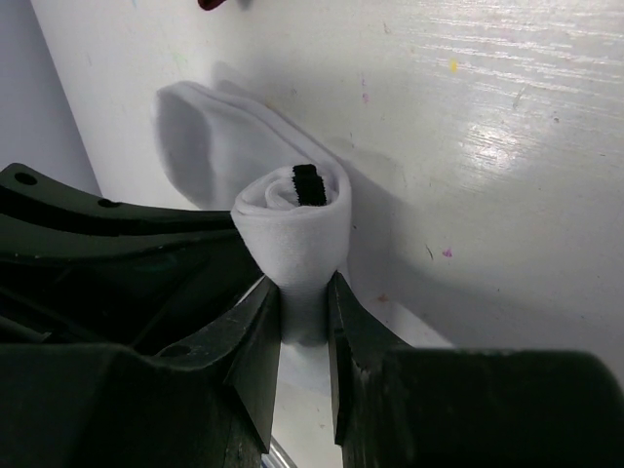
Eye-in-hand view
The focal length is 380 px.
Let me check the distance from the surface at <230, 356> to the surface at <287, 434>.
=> 0.032 meters.
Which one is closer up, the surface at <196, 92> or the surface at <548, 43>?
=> The surface at <548, 43>.
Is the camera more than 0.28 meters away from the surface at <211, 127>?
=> No.
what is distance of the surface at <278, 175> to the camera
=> 0.141 meters.
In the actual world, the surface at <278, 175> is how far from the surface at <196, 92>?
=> 0.072 meters.
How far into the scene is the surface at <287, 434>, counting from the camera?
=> 0.091 meters.
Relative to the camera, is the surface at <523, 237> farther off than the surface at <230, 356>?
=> Yes.
